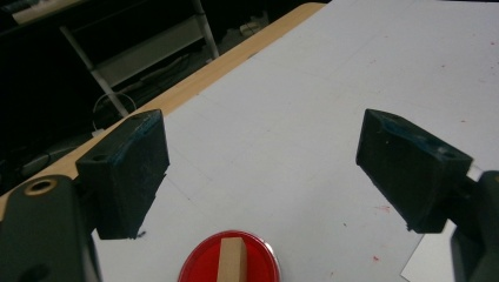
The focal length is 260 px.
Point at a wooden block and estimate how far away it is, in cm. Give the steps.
Pixel: (233, 260)
Endpoints: (219, 259), (246, 259)
Apparent span = 246 - 219 = 27 px
Actual span: about 1.9 cm
Distance from the camera = focal length * actual span / apparent span = 260 * 1.9 / 27 = 18.3 cm
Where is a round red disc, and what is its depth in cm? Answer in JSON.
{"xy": [200, 268], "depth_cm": 19.4}
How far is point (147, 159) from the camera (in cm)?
8.7
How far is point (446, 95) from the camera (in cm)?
28.0
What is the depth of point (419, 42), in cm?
36.2
